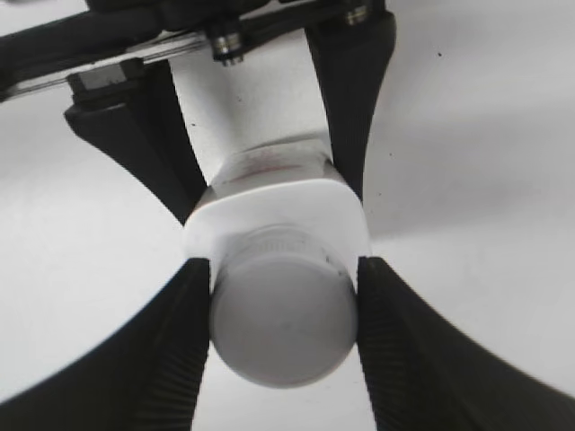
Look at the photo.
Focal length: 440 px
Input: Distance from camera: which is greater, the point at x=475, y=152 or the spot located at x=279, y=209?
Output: The point at x=475, y=152, by depth.
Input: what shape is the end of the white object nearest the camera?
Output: It's round.
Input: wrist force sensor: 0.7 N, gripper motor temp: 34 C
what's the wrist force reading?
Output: The wrist force sensor reads 0.7 N.
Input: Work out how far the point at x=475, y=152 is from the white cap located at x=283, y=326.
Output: It comes to 147 mm.
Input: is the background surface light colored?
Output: Yes, it's whitish.
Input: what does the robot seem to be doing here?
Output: It looks like a white object is being handed over between two grippers.
